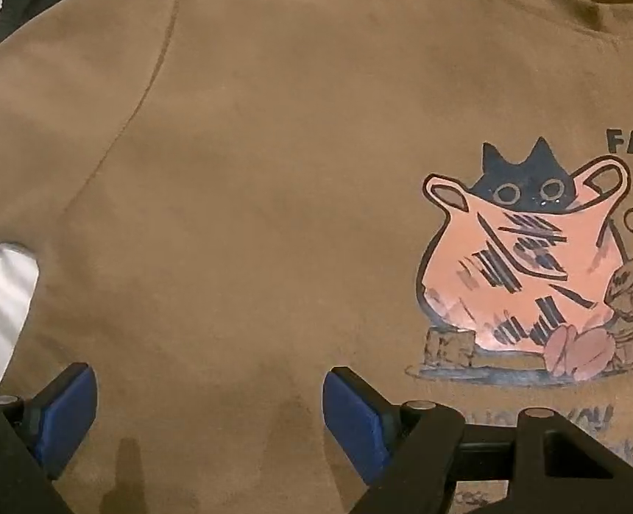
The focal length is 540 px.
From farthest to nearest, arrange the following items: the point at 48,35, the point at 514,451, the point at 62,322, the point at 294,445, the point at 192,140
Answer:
the point at 48,35 > the point at 192,140 > the point at 62,322 > the point at 294,445 > the point at 514,451

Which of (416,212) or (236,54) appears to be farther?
(236,54)

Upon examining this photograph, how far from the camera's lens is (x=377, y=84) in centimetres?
28.1

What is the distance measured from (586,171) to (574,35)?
0.108 m

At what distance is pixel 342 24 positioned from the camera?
1.015 feet

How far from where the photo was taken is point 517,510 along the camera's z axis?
0.062 m

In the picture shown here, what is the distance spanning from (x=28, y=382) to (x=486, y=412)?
194 mm

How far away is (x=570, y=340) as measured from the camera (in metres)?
0.191

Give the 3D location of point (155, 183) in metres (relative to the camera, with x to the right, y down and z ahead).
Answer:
(-0.081, -0.038, 0.269)

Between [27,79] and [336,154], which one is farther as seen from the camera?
[27,79]

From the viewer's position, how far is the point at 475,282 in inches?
8.31

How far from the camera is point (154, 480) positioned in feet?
0.616

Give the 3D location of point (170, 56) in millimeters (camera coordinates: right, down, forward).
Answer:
(-83, -118, 300)

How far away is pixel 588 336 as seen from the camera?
0.190 m

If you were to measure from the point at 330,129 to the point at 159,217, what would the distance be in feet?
0.313

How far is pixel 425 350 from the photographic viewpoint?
0.662ft

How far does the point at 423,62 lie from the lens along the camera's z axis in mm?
285

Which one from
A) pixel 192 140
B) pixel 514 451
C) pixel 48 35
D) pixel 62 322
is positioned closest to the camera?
pixel 514 451

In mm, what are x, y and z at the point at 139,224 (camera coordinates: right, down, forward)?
(-86, -16, 259)

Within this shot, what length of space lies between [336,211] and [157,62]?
148 millimetres

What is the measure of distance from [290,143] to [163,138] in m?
0.071

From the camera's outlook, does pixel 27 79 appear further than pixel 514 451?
Yes

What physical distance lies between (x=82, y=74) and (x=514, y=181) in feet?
0.842
